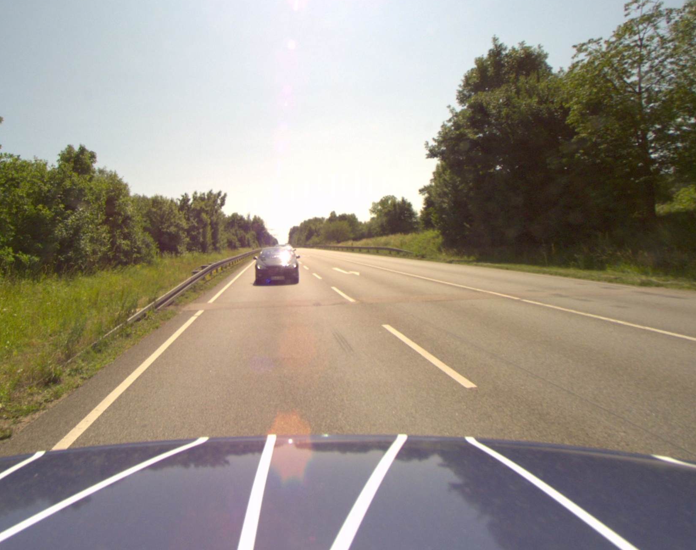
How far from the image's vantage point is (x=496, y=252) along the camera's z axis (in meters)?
25.0

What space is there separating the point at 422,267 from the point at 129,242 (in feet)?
47.2

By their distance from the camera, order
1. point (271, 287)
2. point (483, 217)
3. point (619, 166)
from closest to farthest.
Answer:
point (271, 287)
point (619, 166)
point (483, 217)

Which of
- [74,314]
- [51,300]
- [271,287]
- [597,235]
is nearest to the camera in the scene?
[74,314]

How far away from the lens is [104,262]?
13923 mm

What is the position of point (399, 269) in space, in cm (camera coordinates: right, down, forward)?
(223, -30, 1994)

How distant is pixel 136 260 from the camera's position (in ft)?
58.5

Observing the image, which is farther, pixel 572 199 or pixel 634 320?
pixel 572 199

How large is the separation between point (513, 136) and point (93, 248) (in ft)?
68.6

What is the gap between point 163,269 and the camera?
63.0 ft

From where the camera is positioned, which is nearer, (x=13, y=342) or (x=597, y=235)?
(x=13, y=342)

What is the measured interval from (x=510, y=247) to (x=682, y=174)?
960cm

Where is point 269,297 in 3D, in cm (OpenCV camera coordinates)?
(-243, 68, 1128)

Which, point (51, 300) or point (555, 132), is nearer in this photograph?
point (51, 300)

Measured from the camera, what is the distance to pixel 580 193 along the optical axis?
2012cm

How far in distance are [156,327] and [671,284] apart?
1342cm

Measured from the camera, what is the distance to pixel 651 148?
1664 cm

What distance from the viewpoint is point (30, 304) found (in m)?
7.38

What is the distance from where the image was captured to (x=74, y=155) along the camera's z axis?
12637 millimetres

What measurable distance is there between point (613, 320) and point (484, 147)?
20566mm

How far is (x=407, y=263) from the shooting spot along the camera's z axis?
24436mm

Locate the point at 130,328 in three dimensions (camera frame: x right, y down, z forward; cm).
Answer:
(-405, 101, 659)

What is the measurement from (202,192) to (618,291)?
3882 cm
